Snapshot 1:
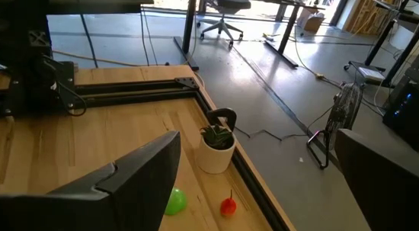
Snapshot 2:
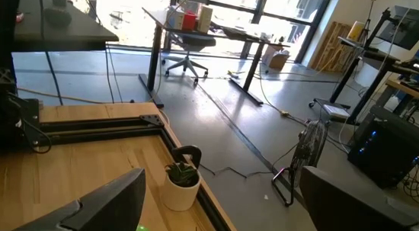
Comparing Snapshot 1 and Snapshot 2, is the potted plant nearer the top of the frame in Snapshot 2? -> No
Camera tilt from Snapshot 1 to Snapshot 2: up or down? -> Up
